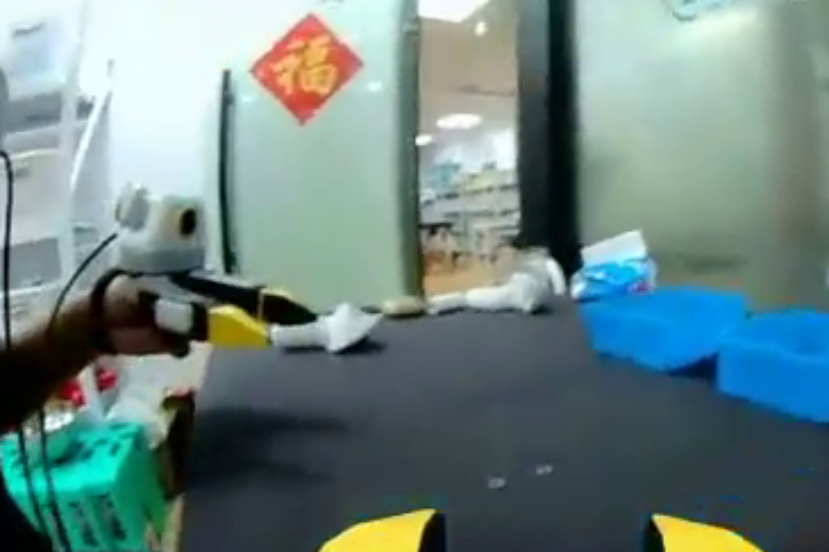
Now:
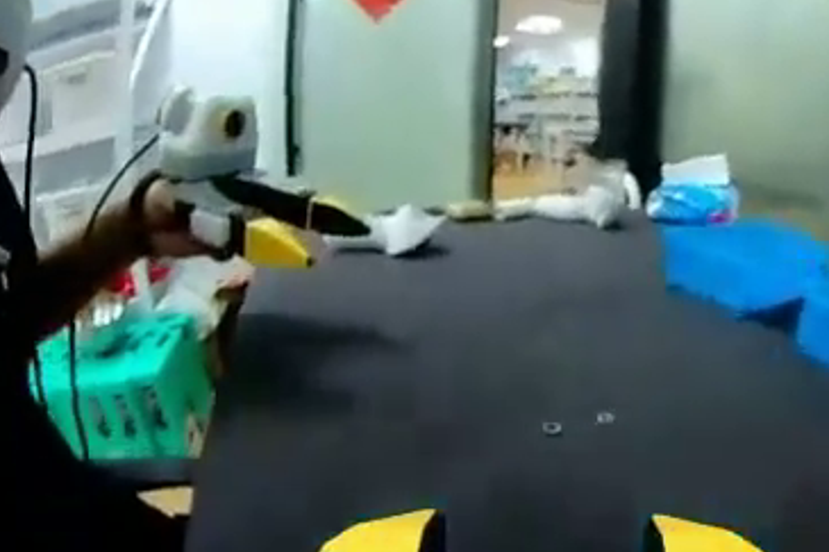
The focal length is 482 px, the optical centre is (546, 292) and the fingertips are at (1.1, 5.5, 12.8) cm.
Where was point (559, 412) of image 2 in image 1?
[502, 469]
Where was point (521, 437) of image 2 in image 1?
[471, 492]
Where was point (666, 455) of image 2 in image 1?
[611, 493]
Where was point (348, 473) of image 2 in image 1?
[311, 533]
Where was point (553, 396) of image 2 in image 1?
[497, 456]
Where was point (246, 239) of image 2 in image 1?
[209, 324]
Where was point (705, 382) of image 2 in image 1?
[634, 431]
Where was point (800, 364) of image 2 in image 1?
[725, 404]
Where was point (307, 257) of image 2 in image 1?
[267, 337]
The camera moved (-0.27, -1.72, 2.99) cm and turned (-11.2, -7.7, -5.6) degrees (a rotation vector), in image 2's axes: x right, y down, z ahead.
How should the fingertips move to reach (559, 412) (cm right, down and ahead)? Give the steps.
Same point in image 1: (502, 469)
Lens distortion: too large to triangulate
Depth ≈ 26.7 cm
Right of the camera ≈ 0.7 cm
Down from the camera ≈ 6.8 cm
Offset = (right, down, depth) - fingertips = (0.7, 6.8, 26.7) - (1.1, 5.5, 12.8) = (-0.4, 1.3, 13.9) cm
Would closing now pinch that exact spot? no
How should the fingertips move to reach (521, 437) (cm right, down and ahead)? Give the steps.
Same point in image 1: (471, 492)
Lens distortion: too large to triangulate
Depth ≈ 24.4 cm
Right of the camera ≈ -1.3 cm
Down from the camera ≈ 7.6 cm
Offset = (right, down, depth) - fingertips = (-1.3, 7.6, 24.4) - (1.1, 5.5, 12.8) = (-2.4, 2.1, 11.6) cm
Would closing now pinch that exact spot? no
